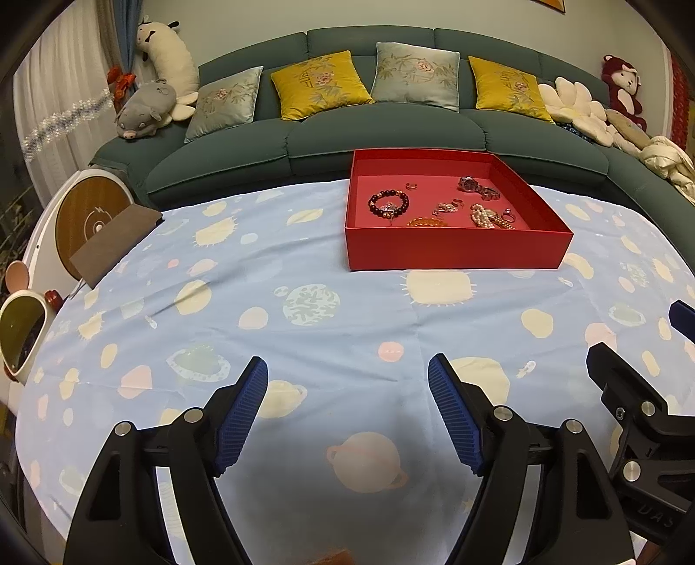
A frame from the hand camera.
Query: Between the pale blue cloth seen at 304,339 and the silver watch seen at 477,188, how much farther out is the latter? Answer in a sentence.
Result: Relative to the pale blue cloth seen at 304,339, the silver watch seen at 477,188 is further back by 0.144 m.
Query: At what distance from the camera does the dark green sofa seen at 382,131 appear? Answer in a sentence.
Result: By my estimate, the dark green sofa seen at 382,131 is 0.783 m from the camera.
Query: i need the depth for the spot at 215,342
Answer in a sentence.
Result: The distance between the lens and the spot at 215,342 is 0.218 m.
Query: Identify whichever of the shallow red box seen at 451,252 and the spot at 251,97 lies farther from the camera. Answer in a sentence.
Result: Between the spot at 251,97 and the shallow red box seen at 451,252, the one that lies farther from the camera is the spot at 251,97.
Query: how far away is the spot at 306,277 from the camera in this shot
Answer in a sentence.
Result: The camera is separated from the spot at 306,277 by 0.265 m.
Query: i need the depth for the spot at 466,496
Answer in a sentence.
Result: Looking through the camera, the spot at 466,496 is about 0.117 m away.
